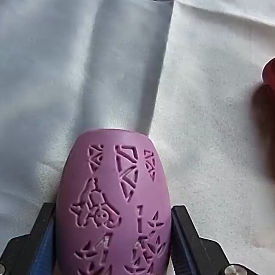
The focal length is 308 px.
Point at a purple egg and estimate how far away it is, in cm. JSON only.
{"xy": [115, 233], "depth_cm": 9.6}
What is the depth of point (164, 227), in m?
0.10
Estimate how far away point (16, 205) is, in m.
0.12
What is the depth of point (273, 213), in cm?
12.9
